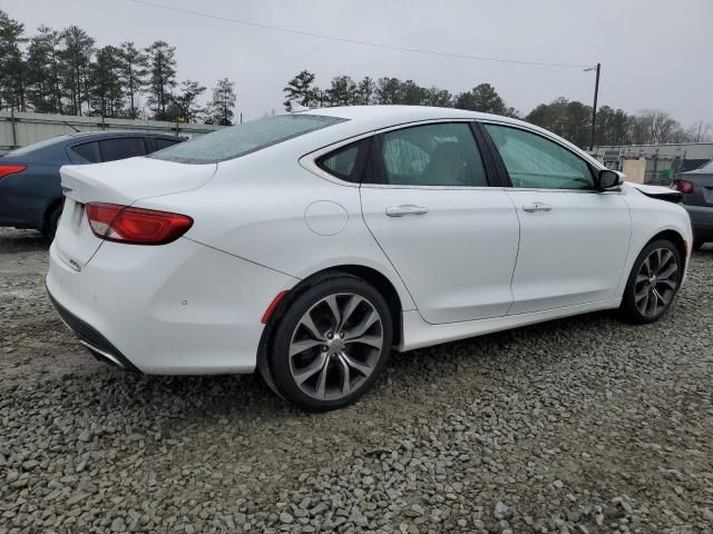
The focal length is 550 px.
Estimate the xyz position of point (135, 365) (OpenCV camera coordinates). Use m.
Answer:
(-0.93, 0.42, 2.32)

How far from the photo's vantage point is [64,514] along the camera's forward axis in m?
2.01

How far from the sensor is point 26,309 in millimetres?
4207

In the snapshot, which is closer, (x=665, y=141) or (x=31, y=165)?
(x=31, y=165)

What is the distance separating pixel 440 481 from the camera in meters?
2.28

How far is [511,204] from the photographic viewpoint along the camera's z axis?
328 centimetres

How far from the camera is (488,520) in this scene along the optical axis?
2.06 metres

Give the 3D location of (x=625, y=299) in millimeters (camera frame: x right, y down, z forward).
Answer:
(2047, 250, 4188)

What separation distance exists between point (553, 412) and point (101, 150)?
6220 mm

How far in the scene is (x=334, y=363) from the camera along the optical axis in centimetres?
275

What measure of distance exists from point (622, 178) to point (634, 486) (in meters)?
2.33

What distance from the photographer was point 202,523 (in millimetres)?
1998

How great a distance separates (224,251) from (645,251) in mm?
3306

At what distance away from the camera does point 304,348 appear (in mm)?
2598

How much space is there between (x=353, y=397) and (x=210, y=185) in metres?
1.27

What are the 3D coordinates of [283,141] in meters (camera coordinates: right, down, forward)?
(-0.36, -0.62, 2.70)

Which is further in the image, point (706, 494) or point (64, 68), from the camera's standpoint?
point (64, 68)

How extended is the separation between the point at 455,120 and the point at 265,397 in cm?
192

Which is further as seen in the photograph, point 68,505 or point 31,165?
point 31,165

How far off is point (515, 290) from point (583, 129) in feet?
223

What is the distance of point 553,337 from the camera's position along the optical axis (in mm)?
3965

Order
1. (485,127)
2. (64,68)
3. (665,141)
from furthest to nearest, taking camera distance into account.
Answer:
1. (665,141)
2. (64,68)
3. (485,127)

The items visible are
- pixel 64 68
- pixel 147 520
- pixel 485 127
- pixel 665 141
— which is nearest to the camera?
pixel 147 520
